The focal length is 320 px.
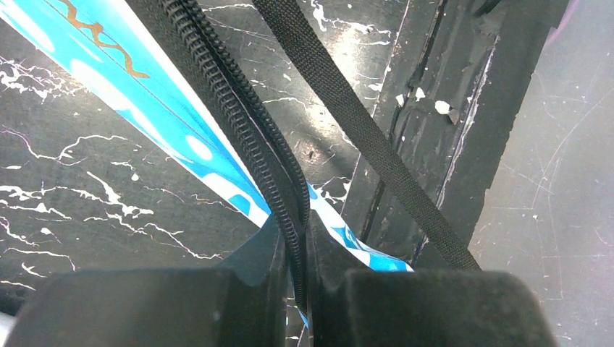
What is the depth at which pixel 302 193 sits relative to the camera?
10.5 centimetres

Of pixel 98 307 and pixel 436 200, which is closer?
pixel 98 307

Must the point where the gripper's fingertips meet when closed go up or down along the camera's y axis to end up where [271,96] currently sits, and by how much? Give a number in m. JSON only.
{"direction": "up", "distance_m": 0.091}

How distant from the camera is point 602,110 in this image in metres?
0.351

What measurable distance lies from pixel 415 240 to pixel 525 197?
0.456 feet

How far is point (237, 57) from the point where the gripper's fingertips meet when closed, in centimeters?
18.4

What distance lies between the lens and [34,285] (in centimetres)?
28.0

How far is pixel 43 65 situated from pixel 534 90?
46.5cm

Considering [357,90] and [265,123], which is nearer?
[265,123]

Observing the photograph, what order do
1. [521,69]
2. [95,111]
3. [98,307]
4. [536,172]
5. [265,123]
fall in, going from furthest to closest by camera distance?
[536,172] → [521,69] → [95,111] → [265,123] → [98,307]

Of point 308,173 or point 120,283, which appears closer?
point 120,283

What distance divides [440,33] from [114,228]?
0.361m

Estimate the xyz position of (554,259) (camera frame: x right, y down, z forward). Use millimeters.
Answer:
(308, 101, 376)

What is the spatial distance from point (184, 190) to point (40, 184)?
119 mm

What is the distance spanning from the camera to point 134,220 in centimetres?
28.5

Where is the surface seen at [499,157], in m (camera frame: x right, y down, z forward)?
(0.215, -0.021, 0.337)

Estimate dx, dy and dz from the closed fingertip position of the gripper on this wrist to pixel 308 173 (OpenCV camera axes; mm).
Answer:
(10, -21, 156)

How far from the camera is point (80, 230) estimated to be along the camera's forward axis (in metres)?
0.278

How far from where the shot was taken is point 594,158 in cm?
36.0

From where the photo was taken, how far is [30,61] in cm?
25.0

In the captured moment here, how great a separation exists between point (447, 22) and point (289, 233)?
0.303 metres

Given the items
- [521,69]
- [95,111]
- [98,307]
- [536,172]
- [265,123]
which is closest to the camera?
[98,307]

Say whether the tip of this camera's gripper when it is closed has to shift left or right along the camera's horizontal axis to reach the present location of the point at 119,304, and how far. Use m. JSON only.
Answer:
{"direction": "left", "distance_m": 0.016}

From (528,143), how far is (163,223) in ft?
1.280

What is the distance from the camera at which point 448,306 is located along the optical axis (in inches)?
1.24

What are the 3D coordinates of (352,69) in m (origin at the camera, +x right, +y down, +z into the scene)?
(0.049, -0.102, 0.296)

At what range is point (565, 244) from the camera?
375 mm
